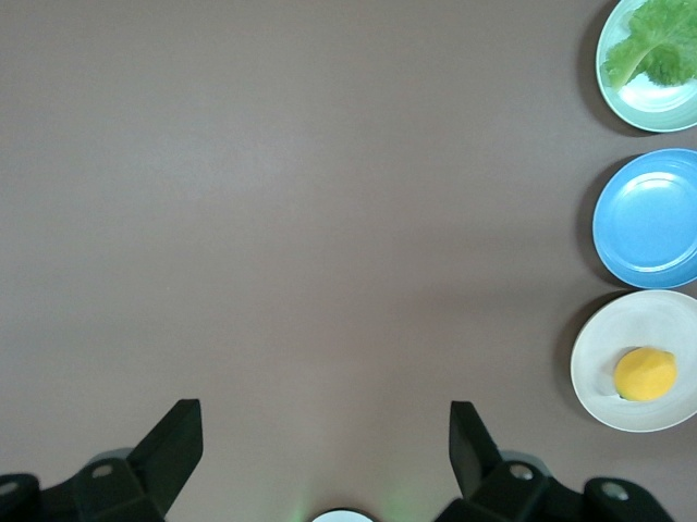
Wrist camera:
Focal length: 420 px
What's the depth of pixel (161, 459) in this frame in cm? 12.0 cm
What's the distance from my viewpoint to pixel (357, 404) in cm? 67.7 cm
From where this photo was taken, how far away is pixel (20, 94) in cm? 60.8 cm
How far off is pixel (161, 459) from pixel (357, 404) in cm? 58.4 cm
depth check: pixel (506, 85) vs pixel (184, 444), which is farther pixel (506, 85)
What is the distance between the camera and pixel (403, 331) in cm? 65.3 cm
